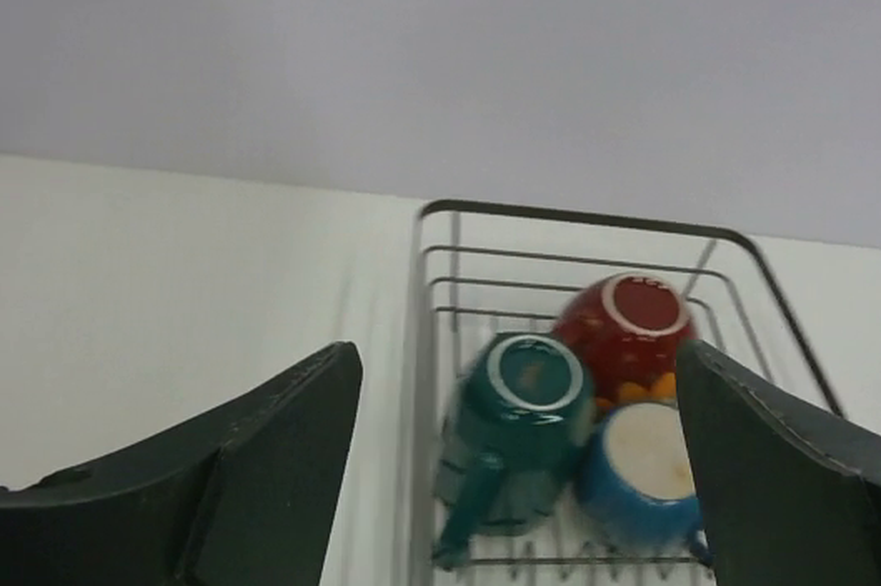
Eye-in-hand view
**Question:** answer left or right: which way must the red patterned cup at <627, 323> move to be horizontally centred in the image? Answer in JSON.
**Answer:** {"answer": "left"}

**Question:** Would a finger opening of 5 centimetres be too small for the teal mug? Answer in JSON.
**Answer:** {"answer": true}

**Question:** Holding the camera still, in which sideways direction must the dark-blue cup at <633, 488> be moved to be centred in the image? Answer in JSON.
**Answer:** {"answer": "left"}

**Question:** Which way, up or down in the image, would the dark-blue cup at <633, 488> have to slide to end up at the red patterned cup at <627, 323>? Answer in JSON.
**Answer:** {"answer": "up"}

